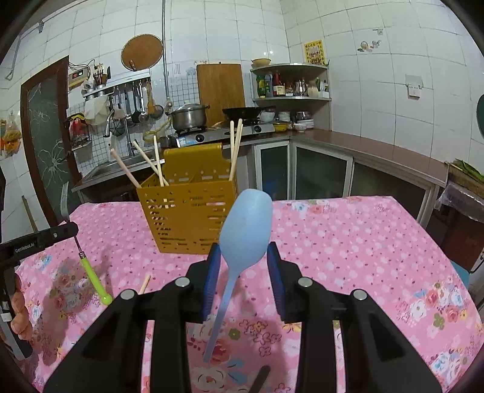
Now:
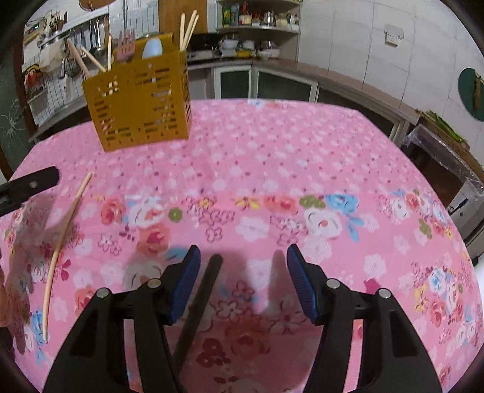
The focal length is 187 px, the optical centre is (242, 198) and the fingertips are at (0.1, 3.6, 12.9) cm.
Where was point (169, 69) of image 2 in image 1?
[223, 196]
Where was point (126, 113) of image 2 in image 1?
[182, 228]
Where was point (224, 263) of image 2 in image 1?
[271, 370]
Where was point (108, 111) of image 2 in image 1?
[164, 222]
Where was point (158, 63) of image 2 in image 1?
[213, 189]
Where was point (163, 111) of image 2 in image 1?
[218, 231]
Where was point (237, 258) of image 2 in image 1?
[281, 367]
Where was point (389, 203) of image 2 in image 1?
[409, 308]
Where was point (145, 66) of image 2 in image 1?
[201, 190]
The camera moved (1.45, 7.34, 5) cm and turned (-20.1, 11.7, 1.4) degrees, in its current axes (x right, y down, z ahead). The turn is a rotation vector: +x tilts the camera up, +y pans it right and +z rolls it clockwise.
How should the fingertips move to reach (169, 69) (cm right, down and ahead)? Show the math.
Same point in image 1: (223, 196)
Lens distortion: too large to triangulate
Depth ~ 17.7 cm
Right of the camera ~ -9.1 cm
Down from the camera ~ -16.1 cm
Offset = (right, down, depth) - fingertips = (-9.1, -16.1, 17.7) - (0.1, 3.6, 12.9) = (-9.2, -19.7, 4.8) cm
Between the fingers? no
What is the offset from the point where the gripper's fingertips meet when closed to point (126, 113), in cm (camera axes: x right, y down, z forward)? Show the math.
Same point in image 1: (182, 228)
Lens distortion: too large to triangulate
Depth ~ 20.6 cm
Right of the camera ~ -16.4 cm
Down from the camera ~ -12.0 cm
Offset = (right, down, depth) - fingertips = (-16.4, -12.0, 20.6) - (0.1, 3.6, 12.9) = (-16.5, -15.6, 7.7) cm
Between the fingers? no
